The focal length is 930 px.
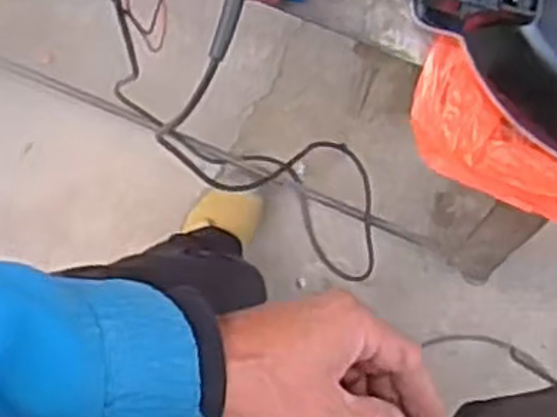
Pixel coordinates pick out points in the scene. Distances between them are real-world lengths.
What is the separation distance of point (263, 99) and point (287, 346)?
1.03 m

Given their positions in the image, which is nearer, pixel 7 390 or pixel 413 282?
pixel 7 390

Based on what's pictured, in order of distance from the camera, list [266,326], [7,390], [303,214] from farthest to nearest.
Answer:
1. [303,214]
2. [266,326]
3. [7,390]

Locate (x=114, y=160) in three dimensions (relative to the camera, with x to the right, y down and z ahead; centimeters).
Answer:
(-24.8, -7.3, 142.0)

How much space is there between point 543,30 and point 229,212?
2.557 feet

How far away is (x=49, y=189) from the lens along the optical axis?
4.717ft

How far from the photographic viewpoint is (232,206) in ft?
4.48

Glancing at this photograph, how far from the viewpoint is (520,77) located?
0.82m

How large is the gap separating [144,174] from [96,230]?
0.390 feet

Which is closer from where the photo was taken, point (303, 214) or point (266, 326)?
point (266, 326)

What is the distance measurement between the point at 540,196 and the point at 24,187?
3.018 feet

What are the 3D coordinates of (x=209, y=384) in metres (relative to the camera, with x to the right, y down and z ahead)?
(-0.030, 0.077, 0.410)

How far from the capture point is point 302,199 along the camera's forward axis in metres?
1.40

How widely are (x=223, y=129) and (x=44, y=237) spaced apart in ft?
1.08

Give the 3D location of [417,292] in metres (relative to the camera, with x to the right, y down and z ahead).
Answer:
(0.212, 0.127, 1.415)

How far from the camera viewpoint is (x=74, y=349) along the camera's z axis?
15.39 inches

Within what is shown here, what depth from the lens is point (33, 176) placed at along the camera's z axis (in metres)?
1.43

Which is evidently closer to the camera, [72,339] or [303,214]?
[72,339]

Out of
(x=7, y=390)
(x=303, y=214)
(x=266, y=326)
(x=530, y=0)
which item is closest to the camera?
(x=7, y=390)

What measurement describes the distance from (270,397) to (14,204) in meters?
1.10

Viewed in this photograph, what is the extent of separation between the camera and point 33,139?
1417 millimetres

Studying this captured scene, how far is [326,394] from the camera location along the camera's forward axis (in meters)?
0.43

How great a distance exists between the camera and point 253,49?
4.606 feet
